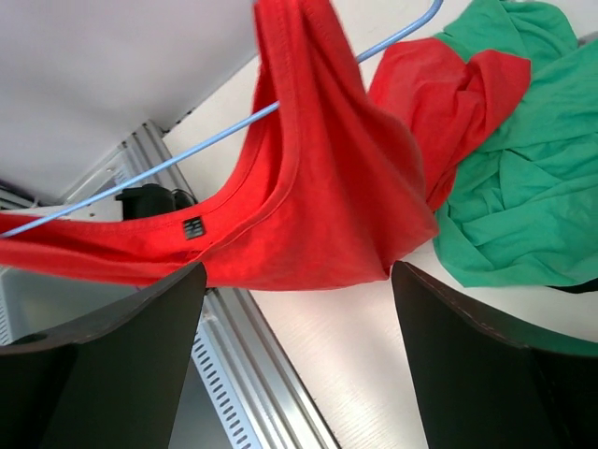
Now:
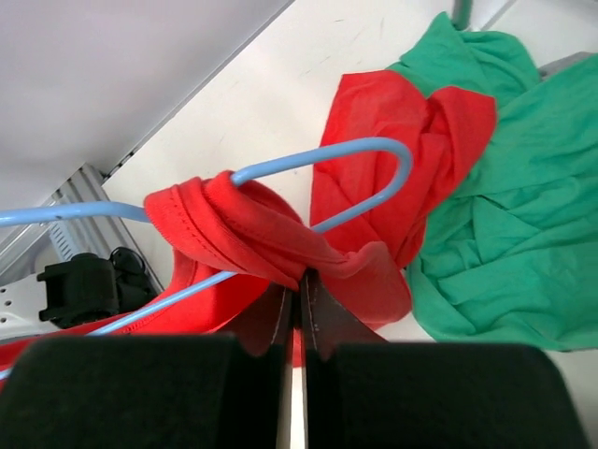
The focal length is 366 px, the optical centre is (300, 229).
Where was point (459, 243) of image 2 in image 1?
[485, 191]
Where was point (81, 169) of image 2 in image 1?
[145, 125]
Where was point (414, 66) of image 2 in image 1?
[457, 36]
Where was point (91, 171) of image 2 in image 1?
[153, 126]
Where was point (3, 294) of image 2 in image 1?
[87, 208]
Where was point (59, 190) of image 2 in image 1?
[124, 142]
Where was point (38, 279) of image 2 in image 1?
[116, 198]
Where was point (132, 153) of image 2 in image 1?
[190, 112]
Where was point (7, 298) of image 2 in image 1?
[91, 211]
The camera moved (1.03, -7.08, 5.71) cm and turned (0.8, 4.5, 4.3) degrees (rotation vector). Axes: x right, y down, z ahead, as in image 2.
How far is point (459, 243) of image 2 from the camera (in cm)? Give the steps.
Same point in image 1: (485, 191)
Lens distortion: small
With the camera's turn undone = (485, 191) rotated by (-0.8, -4.5, -4.3) degrees = (447, 185)
Shift in y = 185 - 243 = -58 px
Pixels from centre = 185 - 229 = -44 px
Depth = (focal length * move down - pixels from centre * move ahead) / shift = (366 * (-7.08) - (-44) * 5.71) / (-58) = (-2591.28 - (-251.24)) / (-58) = -2340.04 / (-58) = 40.3 cm
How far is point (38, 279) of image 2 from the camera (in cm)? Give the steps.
Same point in image 1: (116, 198)
Lens distortion: small
With the camera's turn undone = (116, 198) rotated by (-0.8, -4.5, -4.3) degrees = (77, 217)
Shift in y = 217 - 279 = -62 px
Pixels from centre = 217 - 229 = -12 px
Depth = (focal length * move down - pixels from centre * move ahead) / shift = (366 * (-7.08) - (-12) * 5.71) / (-62) = (-2591.28 - (-68.52)) / (-62) = -2522.76 / (-62) = 40.7 cm
